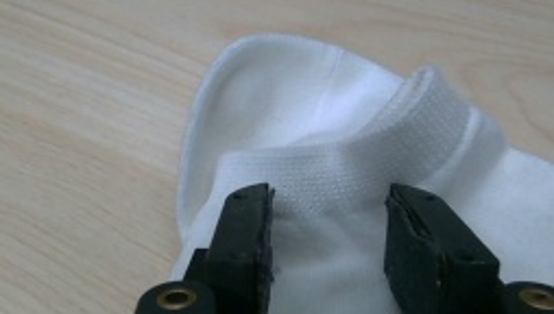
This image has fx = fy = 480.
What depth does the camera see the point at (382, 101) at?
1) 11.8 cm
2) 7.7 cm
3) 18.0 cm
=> 1
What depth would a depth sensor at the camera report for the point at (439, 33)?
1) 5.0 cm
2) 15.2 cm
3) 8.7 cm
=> 2
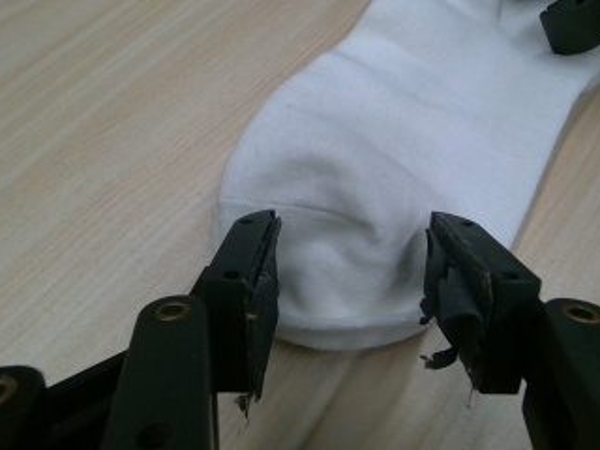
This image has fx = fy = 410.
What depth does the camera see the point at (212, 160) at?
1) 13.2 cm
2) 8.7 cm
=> 1
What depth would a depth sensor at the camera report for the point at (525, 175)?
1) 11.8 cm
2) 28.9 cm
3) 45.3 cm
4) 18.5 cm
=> 1
